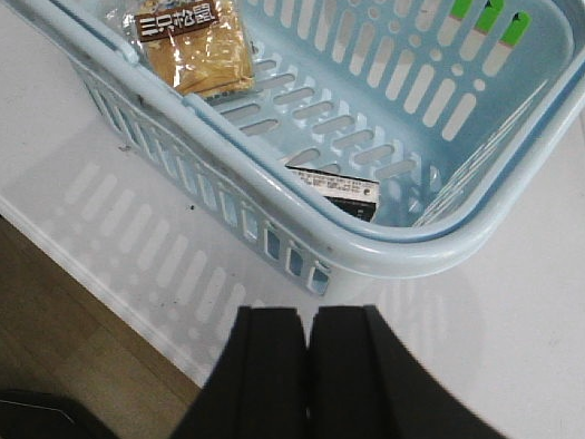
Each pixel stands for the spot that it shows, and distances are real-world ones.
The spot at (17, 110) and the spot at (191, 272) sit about 20.0 centimetres from each other.
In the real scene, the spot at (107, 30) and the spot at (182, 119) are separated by 6.2 centimetres, point to point.
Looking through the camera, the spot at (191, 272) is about 40.6 centimetres away.
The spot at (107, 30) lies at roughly 25.9 centimetres from the camera.
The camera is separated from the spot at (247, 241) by 40.0 centimetres.
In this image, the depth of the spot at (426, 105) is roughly 43.2 centimetres.
